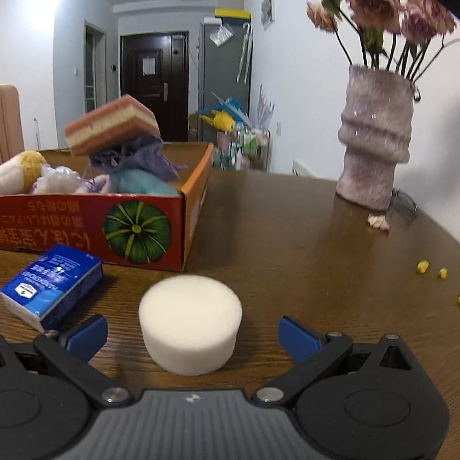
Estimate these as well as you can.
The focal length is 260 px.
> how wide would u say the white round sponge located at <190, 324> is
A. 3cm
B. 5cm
B
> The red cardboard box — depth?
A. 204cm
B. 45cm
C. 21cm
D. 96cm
C
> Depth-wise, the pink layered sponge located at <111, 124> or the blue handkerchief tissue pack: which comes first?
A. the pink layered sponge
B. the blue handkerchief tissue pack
B
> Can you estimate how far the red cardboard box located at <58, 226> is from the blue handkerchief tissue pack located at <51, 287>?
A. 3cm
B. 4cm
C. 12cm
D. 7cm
D
